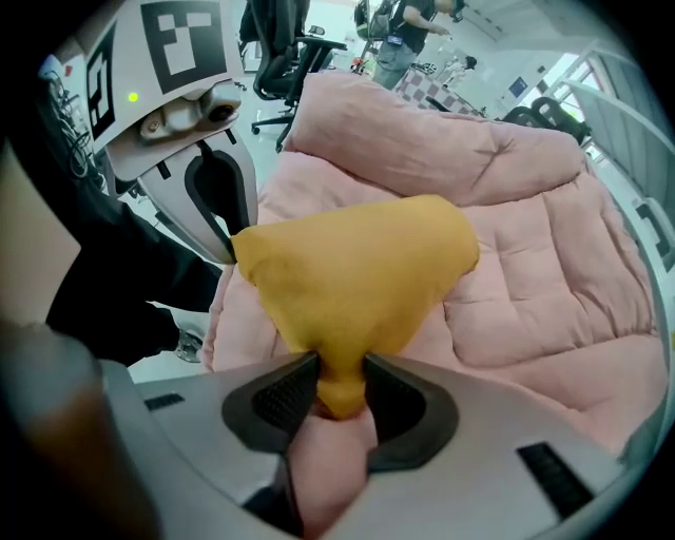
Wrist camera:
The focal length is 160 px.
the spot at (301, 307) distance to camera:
12.5 cm
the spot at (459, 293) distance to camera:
28.0 cm
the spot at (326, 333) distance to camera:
11.6 cm
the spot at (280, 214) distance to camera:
24.6 cm
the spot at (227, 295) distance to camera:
17.9 cm
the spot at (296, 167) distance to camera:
25.0 cm
